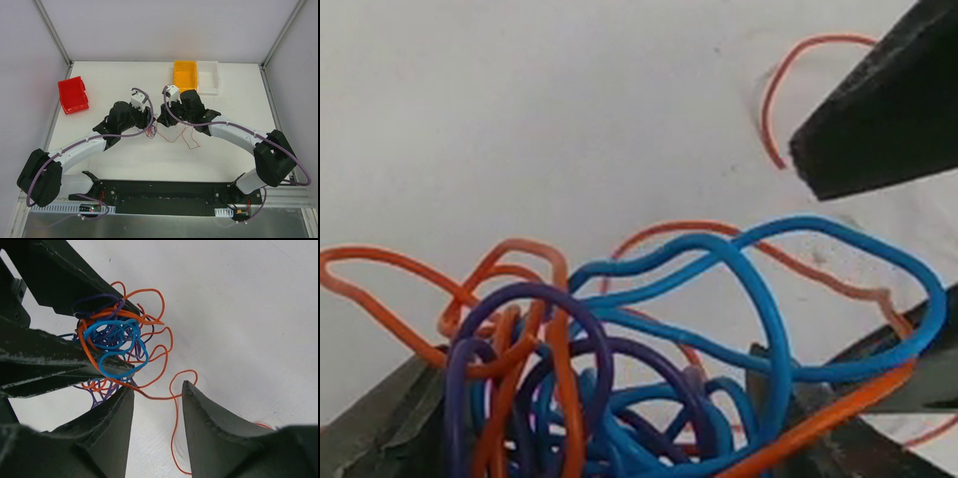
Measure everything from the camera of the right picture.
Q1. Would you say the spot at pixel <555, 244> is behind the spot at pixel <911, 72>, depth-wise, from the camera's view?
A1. Yep.

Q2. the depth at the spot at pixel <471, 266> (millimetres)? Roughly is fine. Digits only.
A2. 286

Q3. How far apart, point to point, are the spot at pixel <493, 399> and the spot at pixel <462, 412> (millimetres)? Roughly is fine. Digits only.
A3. 4

